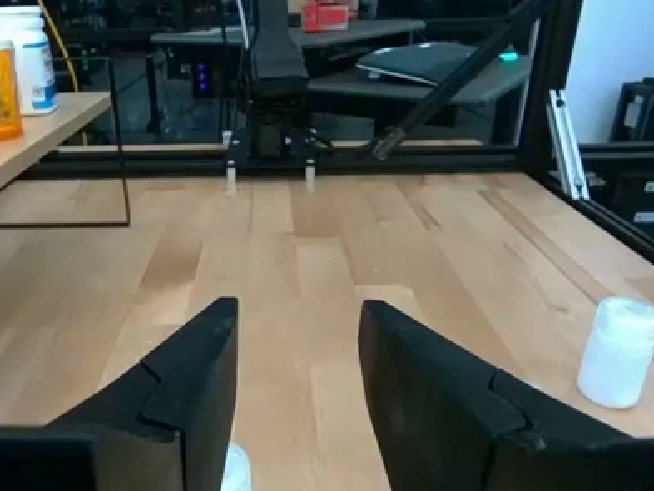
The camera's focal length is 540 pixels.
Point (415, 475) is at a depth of 8.1 centimetres.
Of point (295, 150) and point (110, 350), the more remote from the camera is point (295, 150).
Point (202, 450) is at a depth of 6.9 centimetres.
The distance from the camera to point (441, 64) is 102.9 centimetres.
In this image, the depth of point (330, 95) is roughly 98.9 centimetres.
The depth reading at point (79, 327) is 39.7 centimetres.
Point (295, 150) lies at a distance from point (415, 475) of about 67.2 centimetres.
